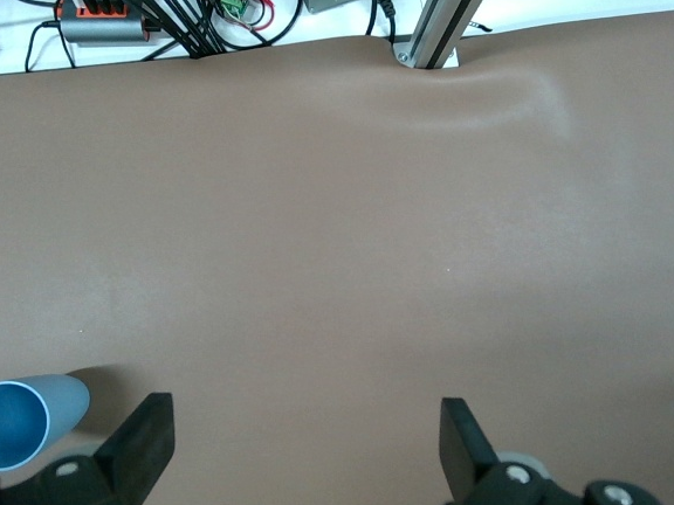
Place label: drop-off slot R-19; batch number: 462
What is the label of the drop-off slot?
Slot R-19

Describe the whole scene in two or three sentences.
A smooth brown surface fills most of the view, with two black gripper jaws reaching in from the bottom edge. A blue cup lies on its side at the lower left, next to one of the jaws. Along the top edge there is a white area with black cables, some electronic parts and a metal post.

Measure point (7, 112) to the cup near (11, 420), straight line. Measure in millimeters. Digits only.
353

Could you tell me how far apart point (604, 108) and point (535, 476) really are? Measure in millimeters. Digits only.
615

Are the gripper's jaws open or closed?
The gripper is open, with a wide gap between its two jaws.

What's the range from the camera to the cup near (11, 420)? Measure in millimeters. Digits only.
457

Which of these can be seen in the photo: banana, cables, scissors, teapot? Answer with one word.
Cables

